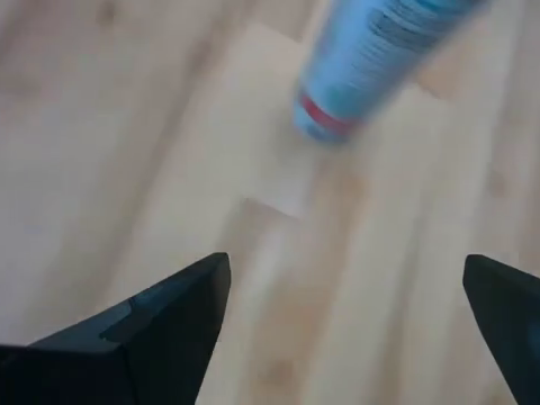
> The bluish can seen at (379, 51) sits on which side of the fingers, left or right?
right
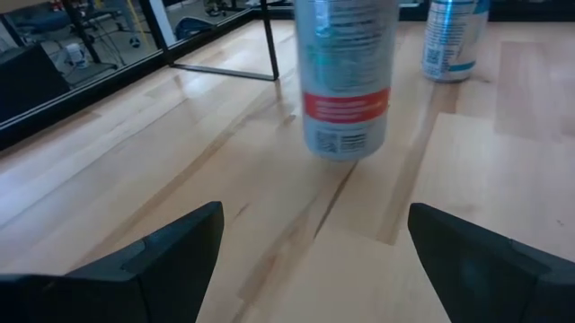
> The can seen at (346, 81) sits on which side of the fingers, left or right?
right
